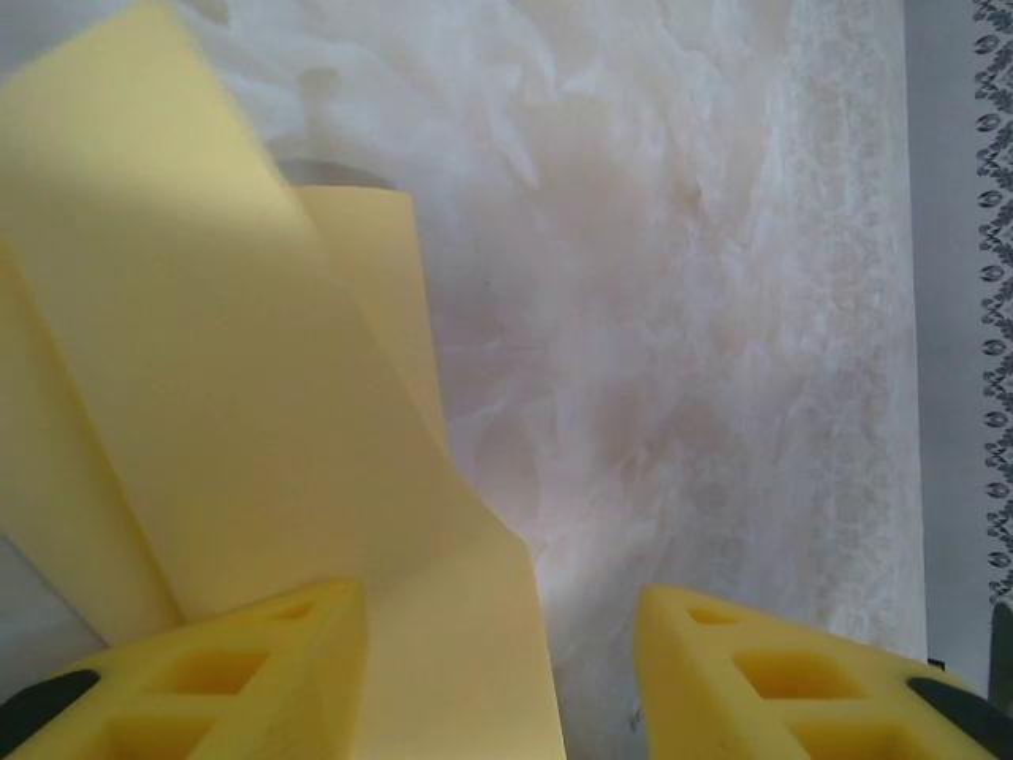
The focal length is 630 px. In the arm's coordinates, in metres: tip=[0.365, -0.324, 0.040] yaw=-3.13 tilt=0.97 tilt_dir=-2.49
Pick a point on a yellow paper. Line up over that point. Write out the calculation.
Yellow paper: at (276, 459)
Where the gripper would land: (434, 595)
Offset right in the image ~ -0.027 m
Offset up in the image ~ 0.023 m
Image right, in the arm's axes = (cos(yaw), sin(yaw)) = (cos(-3.13), sin(-3.13)) = (-1.000, -0.012)
Image up, in the arm's axes = (-sin(yaw), cos(yaw)) = (0.012, -1.000)
Move = offset right * image right + offset up * image up = -0.027 * (-1.000, -0.012) + 0.023 * (0.012, -1.000) = (0.027, -0.023) m
Target = tip + move = (0.365, -0.324) + (0.027, -0.023) = (0.392, -0.347) m
Distance to move = sqrt(0.027**2 + (-0.023)**2) = 0.035 m
Lined up before the move (within 0.02 m)? 0.035 >= 0.02, so no
